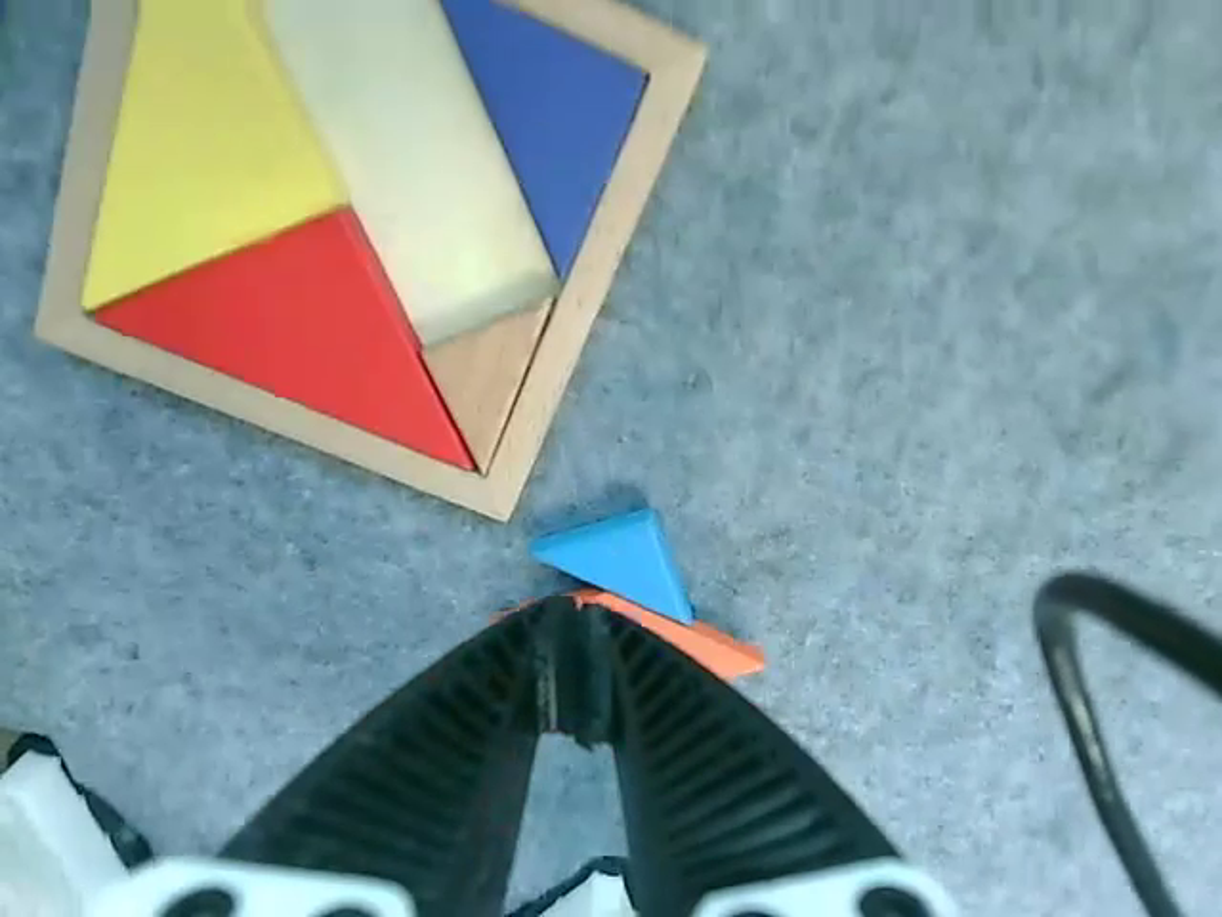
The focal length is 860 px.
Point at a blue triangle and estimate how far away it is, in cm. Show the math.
Location: (617, 554)
Edges: (608, 591), (642, 511)
Apparent size = sqrt((642 - 608)^2 + (591 - 511)^2) = 87 px
True size: about 2.4 cm
Depth = focal length * true size / apparent size = 860 * 2.4 / 87 = 23.7 cm
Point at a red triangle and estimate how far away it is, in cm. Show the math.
Location: (298, 316)
Edges: (281, 396), (354, 214)
Apparent size = sqrt((354 - 281)^2 + (396 - 214)^2) = 196 px
True size: about 4.8 cm
Depth = focal length * true size / apparent size = 860 * 4.8 / 196 = 21.1 cm
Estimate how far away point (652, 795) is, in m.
0.090
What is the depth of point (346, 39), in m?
0.187
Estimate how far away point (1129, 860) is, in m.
0.264
